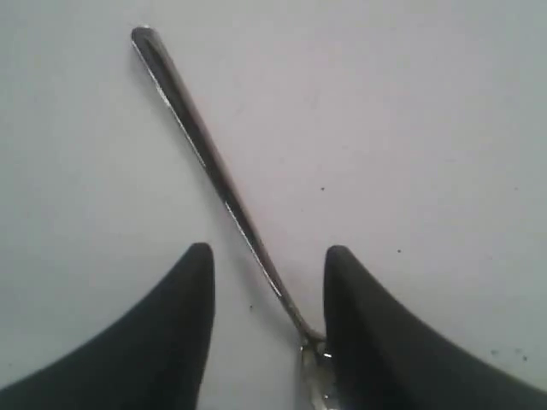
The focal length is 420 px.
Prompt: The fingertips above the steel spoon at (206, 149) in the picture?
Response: No.

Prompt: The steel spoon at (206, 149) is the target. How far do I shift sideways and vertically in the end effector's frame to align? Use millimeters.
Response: Go 27 millimeters to the left and 23 millimeters up.

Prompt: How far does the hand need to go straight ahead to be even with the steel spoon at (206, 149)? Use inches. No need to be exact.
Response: Approx. 3 inches.

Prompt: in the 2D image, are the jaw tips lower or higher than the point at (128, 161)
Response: The jaw tips are lower in the 2D image.

